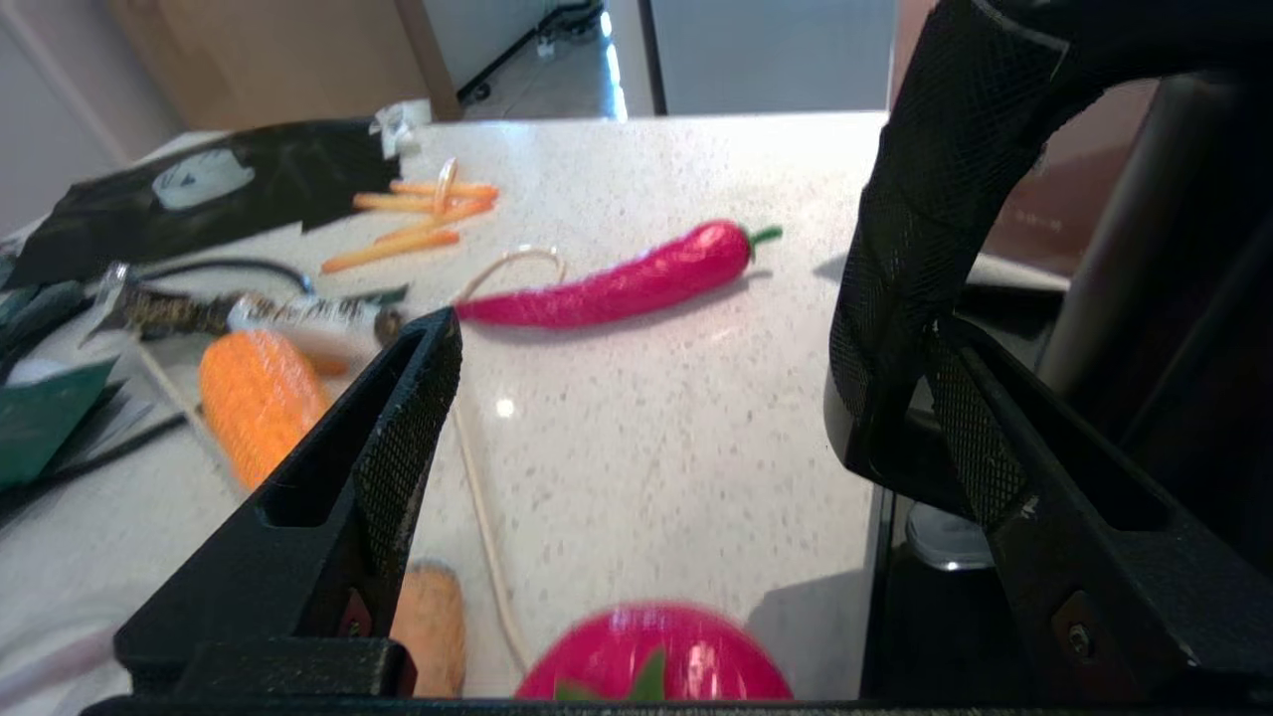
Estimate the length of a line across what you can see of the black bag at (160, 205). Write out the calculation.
Real size ≈ 28.9 cm
Endpoints: (30, 235), (382, 156)
Size in the image = √((382 - 30)² + (235 - 156)²) = 361 px
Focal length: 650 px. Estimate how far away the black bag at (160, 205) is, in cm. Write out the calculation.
Distance from the camera = focal length × real size / size in the image = 650 × 28.9 / 361 = 52.0 cm
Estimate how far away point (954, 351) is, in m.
0.113
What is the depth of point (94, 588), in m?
0.266
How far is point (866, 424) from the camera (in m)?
0.154
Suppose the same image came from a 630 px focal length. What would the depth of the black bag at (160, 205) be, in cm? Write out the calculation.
Distance from the camera = focal length × real size / size in the image = 630 × 28.9 / 361 = 50.4 cm
